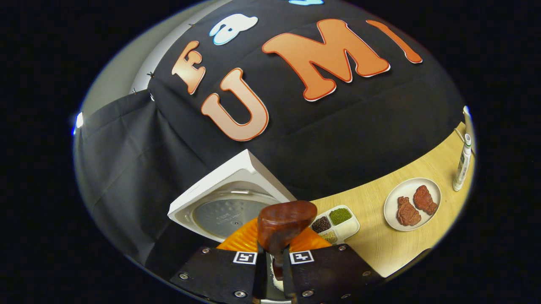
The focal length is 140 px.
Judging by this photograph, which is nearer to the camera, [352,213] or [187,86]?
[352,213]

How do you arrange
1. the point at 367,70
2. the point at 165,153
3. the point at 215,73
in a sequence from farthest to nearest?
the point at 165,153, the point at 215,73, the point at 367,70

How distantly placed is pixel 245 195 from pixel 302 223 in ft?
0.402

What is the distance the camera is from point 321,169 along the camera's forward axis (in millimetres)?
587

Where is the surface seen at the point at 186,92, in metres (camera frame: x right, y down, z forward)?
(-0.466, -0.392, 0.570)

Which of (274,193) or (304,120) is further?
(304,120)

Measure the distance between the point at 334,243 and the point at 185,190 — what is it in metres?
0.743

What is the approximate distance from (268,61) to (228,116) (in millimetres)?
328

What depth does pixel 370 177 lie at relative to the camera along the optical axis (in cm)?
51.3

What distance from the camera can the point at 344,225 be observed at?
0.343 metres

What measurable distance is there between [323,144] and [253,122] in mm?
302

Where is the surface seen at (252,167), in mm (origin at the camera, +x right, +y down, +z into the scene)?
(-20, 16, 147)

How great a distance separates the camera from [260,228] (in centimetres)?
7.6

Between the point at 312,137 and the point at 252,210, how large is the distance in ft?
1.329

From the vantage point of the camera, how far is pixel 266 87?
1.422ft

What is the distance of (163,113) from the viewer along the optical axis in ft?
2.285

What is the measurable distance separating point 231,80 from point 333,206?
27.70 inches

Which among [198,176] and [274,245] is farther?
[198,176]

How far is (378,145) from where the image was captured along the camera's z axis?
0.424 meters

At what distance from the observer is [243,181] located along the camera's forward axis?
163 millimetres

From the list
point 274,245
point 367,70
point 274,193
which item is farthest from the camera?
point 367,70

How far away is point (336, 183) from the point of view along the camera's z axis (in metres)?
0.600

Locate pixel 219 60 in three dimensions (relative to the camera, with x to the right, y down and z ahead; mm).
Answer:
(-220, -458, 409)
